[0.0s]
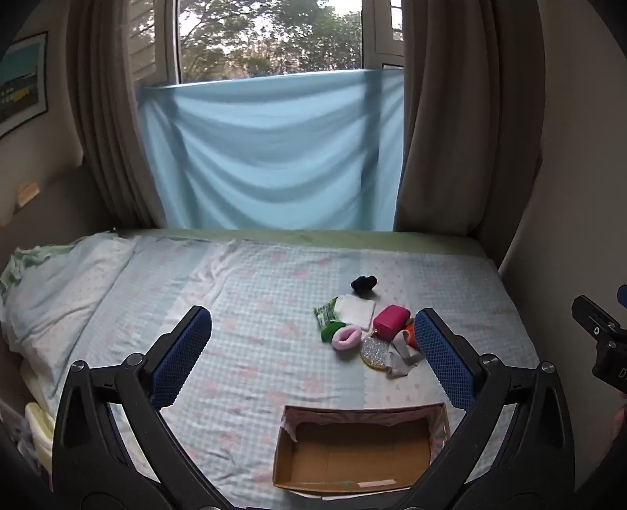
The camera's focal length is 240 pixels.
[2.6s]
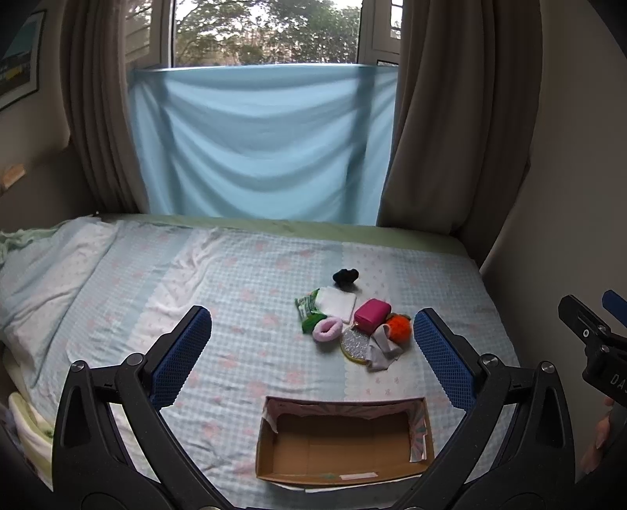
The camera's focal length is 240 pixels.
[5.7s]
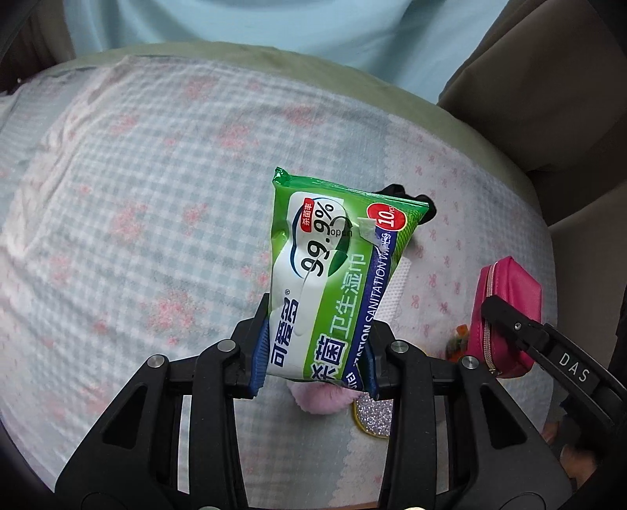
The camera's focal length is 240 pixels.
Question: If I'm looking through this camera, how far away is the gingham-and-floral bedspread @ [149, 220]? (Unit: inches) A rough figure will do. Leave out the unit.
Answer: 8

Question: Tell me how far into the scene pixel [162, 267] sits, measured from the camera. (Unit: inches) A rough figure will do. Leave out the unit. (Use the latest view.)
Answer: 8

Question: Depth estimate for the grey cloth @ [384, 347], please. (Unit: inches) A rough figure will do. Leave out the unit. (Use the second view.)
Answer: 21

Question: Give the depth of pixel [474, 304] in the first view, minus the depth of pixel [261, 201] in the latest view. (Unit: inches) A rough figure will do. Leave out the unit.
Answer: 15

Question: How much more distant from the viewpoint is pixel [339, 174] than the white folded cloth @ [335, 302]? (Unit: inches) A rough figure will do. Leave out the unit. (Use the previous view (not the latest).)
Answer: 16

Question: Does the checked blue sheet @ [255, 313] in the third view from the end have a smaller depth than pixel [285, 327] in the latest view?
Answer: No.

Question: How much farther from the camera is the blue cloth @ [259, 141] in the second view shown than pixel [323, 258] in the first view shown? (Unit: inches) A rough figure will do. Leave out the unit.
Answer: 6

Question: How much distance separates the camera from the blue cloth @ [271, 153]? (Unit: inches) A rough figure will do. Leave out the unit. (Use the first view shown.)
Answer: 40

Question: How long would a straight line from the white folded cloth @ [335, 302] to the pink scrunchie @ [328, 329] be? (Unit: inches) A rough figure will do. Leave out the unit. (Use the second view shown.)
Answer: 4

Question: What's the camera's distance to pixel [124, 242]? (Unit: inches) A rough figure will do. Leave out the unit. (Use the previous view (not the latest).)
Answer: 32

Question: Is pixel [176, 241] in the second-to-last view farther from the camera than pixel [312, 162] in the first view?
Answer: No.

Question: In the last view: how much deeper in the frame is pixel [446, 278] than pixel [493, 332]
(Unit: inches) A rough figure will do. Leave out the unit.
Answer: 6

